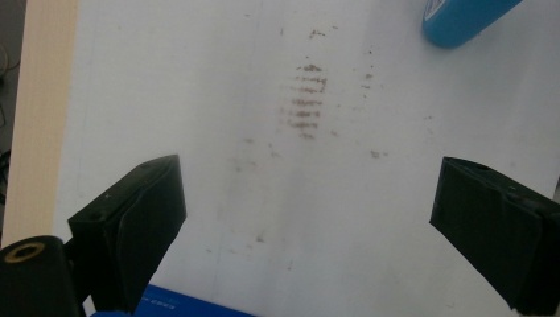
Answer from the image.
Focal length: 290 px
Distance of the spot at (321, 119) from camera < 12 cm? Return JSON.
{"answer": false}

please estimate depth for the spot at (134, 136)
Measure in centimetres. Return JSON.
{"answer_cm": 31.0}

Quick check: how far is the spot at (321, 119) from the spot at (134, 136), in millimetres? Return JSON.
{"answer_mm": 202}

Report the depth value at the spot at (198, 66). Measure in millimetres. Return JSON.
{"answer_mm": 295}

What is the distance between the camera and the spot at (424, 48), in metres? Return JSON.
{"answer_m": 0.263}

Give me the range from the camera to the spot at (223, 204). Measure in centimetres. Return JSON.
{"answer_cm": 29.9}

